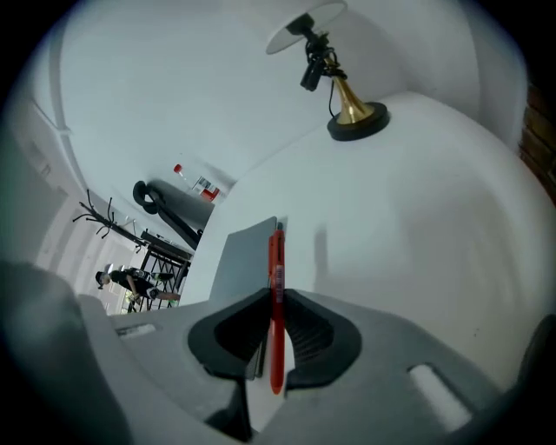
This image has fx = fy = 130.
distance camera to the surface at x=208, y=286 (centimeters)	26.8
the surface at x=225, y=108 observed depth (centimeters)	30.6
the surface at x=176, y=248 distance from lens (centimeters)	257.6
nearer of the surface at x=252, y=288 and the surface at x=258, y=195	surface at x=252, y=288
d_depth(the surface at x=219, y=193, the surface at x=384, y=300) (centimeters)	42.9
